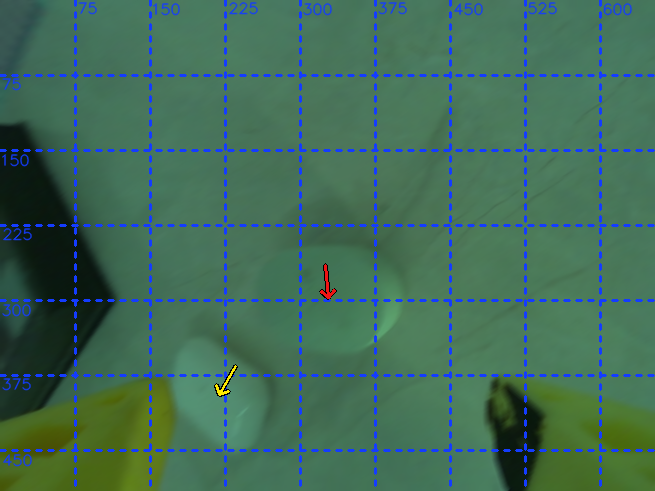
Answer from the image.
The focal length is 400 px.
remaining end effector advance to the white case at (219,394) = 7.3cm
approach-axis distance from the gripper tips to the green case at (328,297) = 5.7cm
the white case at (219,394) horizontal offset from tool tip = 5.1cm to the left
